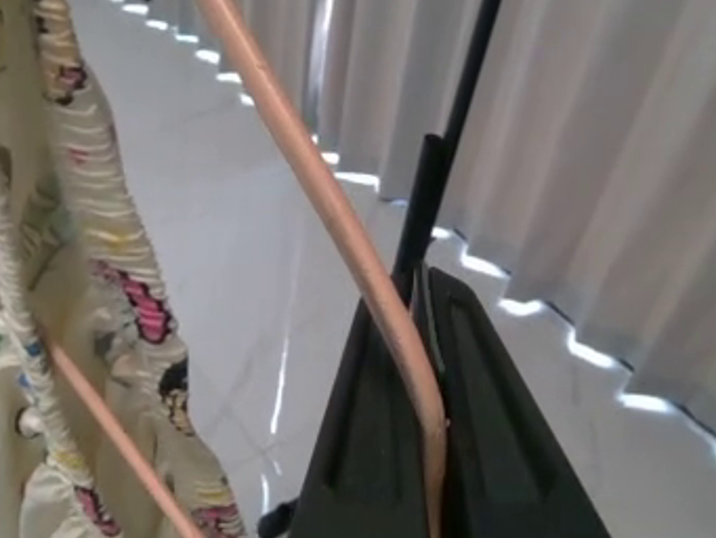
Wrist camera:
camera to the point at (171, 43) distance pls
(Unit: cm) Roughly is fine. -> About 255 cm.
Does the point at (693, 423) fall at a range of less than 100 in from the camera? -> yes
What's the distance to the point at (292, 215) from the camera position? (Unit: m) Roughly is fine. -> Roughly 1.91 m.
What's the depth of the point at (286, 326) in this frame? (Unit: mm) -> Around 1593 mm.
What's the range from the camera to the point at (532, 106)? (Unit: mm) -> 1382 mm.
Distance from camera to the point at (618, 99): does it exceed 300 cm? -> no
